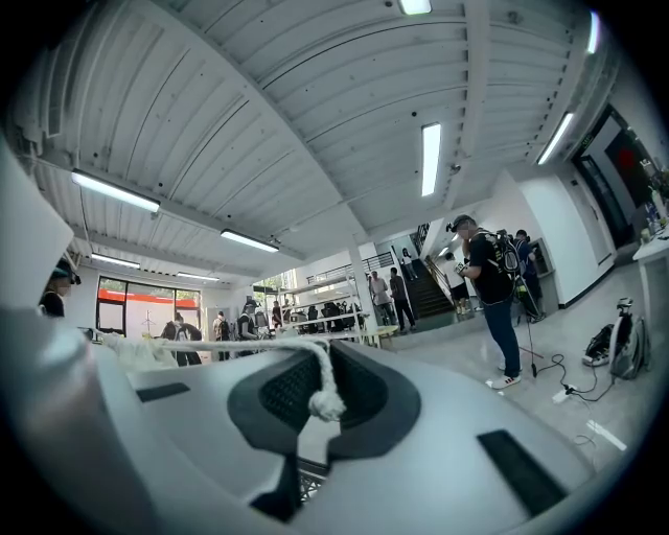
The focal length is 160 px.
depth of the point at (378, 187)
Report lengths in metres. Roughly is fine.
2.4 m
What's the distance from my viewpoint to the point at (259, 223)? Report lengths in metres. Roughly is fine.
2.7 m
how far the point at (440, 189) from the point at (452, 332)
Report lengths in metres. Roughly is fine.
3.0 m
Is the point at (210, 136) at a shallower depth than the point at (359, 284)?
yes
What's the z-distance of the point at (315, 168) from the camera? Report lengths in metres. Roughly is fine.
1.7 m
Distance of the point at (440, 189) from the lens? Report lengths in metres. Roughly is fine.
2.6 m
